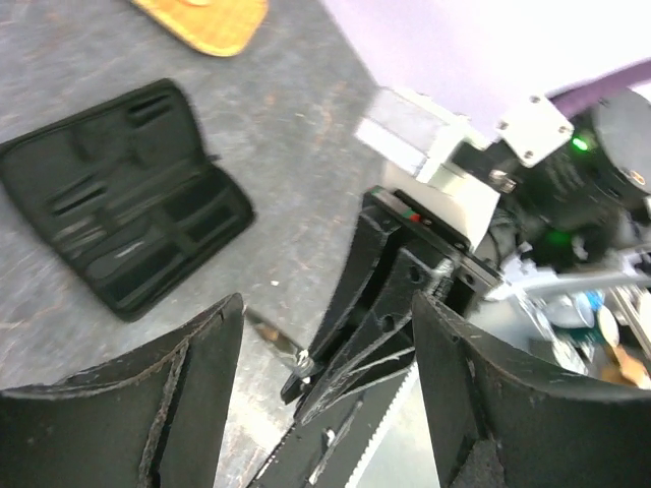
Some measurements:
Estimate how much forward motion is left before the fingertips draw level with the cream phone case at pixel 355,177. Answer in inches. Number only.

not in frame

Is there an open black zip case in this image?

yes

